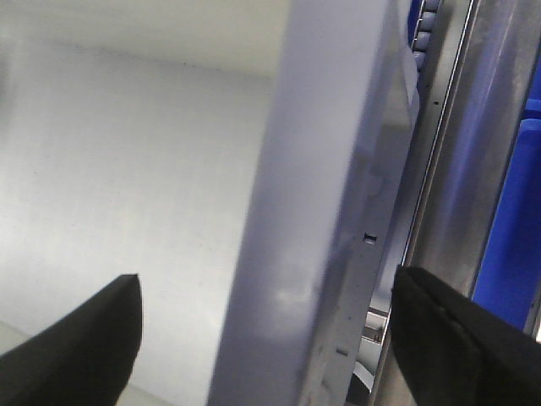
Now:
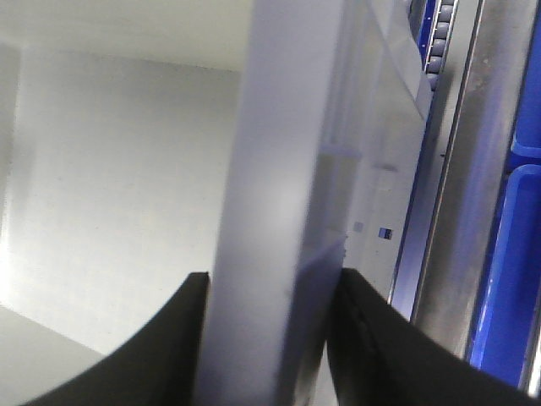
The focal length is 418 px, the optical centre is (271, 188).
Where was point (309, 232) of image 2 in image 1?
moved
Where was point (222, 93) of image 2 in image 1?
[160, 42]
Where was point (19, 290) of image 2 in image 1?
out of view
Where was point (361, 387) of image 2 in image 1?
on the gripper
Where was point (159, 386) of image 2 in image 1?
on the gripper
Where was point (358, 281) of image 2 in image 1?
on the gripper
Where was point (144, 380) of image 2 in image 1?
on the gripper
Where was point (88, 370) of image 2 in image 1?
on the gripper
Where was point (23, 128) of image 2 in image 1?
out of view
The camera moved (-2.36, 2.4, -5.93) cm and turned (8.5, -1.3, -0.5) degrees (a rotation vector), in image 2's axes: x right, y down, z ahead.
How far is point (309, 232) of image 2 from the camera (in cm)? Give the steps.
Match in image 1: it moved, so can't triangulate
Depth by eye ~ 8.1 cm
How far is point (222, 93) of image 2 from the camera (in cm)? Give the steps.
Match in image 1: (160, 42)
Lens distortion: small
Without the rotation = (160, 42) rotated by (-8.5, 1.3, 0.5) degrees = (175, 108)
Parallax in x = 175 - 222 = -47 px
Pixels from centre = 175 - 271 = -96 px
Depth = (focal length * move right - pixels from centre * move ahead) / parallax = (418 * (-2.36) - (-96) * (-5.93)) / (-47) = (-986.48 - 569.28) / (-47) = -1555.76 / (-47) = 33.1 cm
